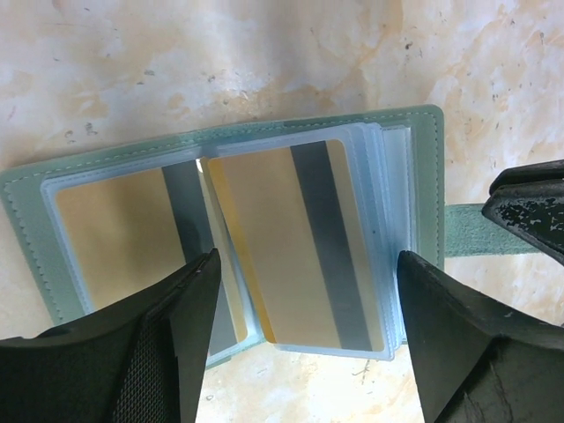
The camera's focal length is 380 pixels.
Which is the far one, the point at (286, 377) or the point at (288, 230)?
the point at (286, 377)

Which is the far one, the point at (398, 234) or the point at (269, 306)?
the point at (269, 306)

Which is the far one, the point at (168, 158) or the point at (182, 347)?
the point at (168, 158)

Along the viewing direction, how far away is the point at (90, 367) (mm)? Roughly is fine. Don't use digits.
sixty-three millimetres

